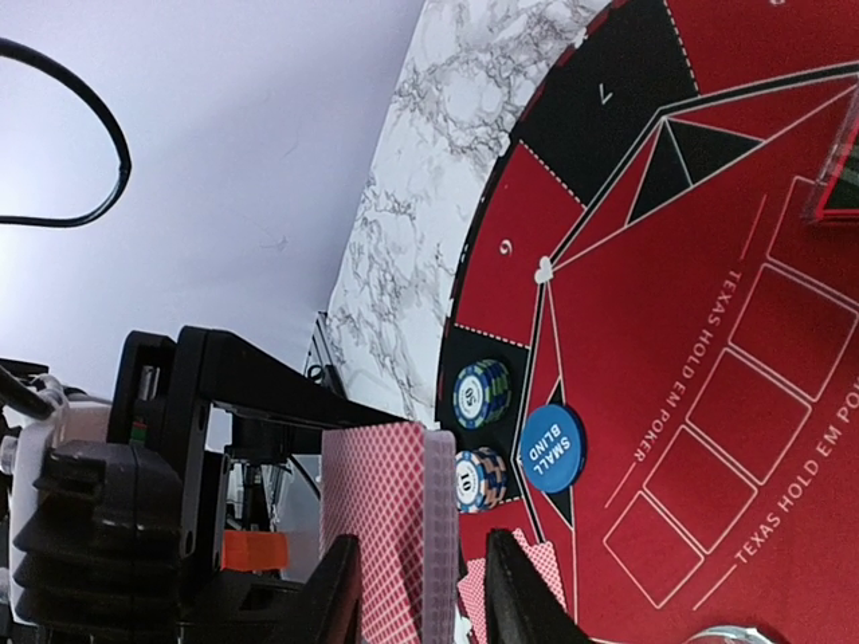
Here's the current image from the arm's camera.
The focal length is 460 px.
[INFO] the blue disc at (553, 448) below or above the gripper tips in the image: above
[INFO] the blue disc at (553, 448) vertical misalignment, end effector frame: down: 7.7 centimetres
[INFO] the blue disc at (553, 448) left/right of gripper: right
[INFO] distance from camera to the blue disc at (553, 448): 23.3 centimetres
